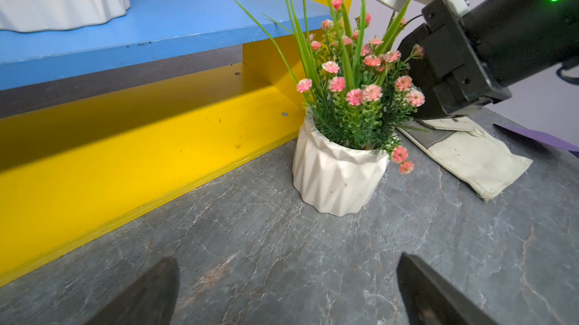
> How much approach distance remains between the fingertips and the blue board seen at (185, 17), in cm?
The blue board seen at (185, 17): 13 centimetres.
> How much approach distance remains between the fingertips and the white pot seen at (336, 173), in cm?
The white pot seen at (336, 173): 10 centimetres.
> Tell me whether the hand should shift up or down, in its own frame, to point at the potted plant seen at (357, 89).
Move the gripper up.
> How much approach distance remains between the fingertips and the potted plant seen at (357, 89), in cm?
The potted plant seen at (357, 89): 9 centimetres.
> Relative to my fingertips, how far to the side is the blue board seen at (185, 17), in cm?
8 centimetres to the left or so.
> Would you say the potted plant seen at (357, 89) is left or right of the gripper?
Should be right.
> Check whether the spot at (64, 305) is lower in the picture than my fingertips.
Yes.
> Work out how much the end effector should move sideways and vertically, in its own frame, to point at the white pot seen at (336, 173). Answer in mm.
The gripper should go 46 millimetres to the right and 26 millimetres down.
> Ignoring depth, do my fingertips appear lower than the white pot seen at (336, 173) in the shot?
Yes.
